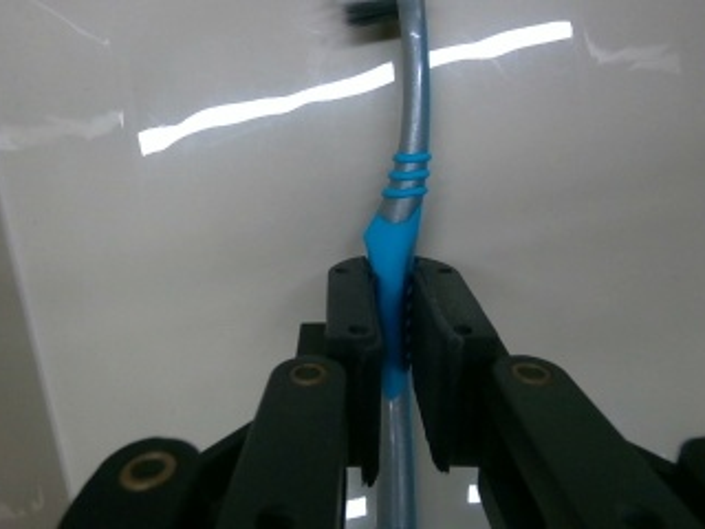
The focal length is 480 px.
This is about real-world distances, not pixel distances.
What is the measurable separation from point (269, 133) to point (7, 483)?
0.107 m

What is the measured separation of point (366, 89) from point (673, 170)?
2.82 inches

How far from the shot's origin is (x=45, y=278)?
12.4cm

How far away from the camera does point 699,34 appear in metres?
0.104

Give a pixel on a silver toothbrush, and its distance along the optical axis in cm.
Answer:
(410,133), 8.8 cm

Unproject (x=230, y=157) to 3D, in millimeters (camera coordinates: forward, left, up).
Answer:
(115, 29, 26)

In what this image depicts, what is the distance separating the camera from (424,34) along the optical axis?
0.321 ft

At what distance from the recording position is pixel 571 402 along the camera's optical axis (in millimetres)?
63

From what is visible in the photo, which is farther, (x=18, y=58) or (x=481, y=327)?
(x=18, y=58)

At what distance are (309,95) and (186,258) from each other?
50mm

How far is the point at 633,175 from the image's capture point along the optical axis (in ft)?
0.355

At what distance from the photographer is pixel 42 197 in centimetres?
12.1

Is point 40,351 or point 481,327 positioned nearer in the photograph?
point 481,327

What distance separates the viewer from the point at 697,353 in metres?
0.112

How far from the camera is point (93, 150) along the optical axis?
119 mm

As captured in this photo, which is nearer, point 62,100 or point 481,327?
point 481,327

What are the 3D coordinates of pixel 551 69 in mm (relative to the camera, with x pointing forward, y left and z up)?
(107, -45, 44)

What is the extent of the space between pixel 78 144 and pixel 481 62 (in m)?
0.100
